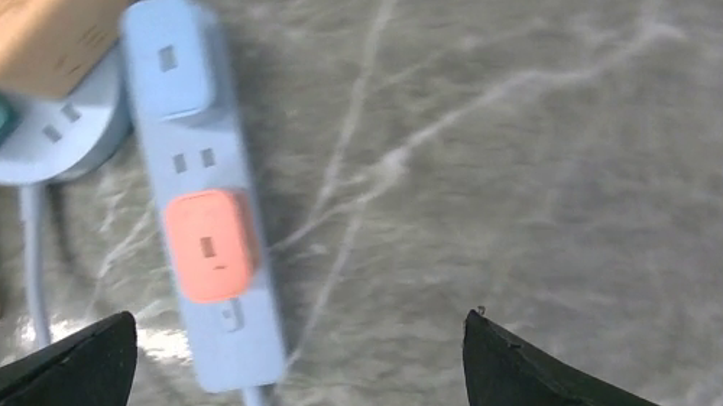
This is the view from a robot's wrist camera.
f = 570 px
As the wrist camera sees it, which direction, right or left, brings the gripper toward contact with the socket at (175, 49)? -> left
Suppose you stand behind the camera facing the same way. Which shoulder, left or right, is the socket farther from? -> right
